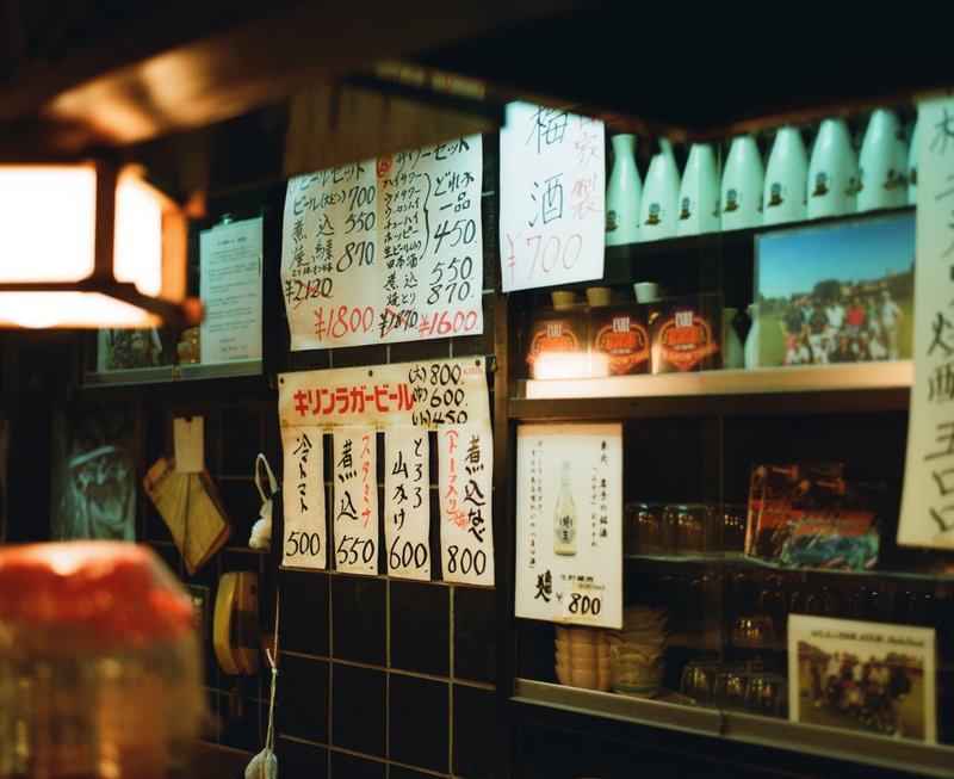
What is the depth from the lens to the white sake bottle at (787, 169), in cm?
299.0
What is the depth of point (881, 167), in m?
2.809
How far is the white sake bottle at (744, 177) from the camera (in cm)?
307.4
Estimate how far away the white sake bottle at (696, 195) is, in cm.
311.7
